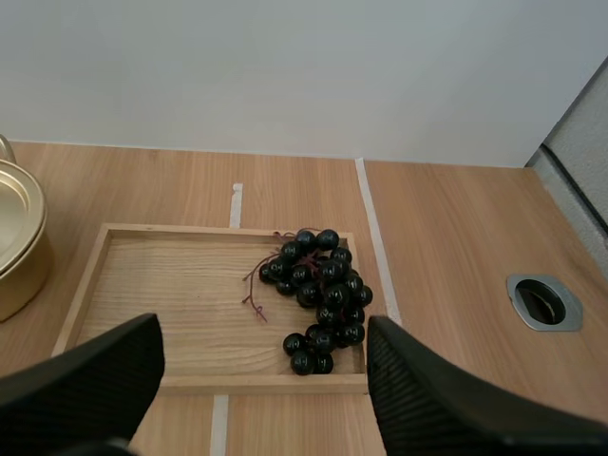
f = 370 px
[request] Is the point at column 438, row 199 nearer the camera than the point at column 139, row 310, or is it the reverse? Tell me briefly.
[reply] Should be the point at column 139, row 310.
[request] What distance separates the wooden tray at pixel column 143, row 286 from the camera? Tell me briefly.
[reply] 0.348 m from the camera.
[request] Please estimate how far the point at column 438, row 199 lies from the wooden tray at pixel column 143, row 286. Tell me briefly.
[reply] Around 0.366 m.
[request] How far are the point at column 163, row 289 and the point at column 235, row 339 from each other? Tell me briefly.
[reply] About 0.086 m.
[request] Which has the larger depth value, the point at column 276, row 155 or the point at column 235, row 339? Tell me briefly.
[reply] The point at column 276, row 155 is deeper.
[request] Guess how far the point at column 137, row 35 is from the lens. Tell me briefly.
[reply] Estimated at 0.371 m.
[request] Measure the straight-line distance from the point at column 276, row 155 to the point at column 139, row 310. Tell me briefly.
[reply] I get 0.267 m.
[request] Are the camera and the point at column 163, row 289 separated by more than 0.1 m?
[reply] yes
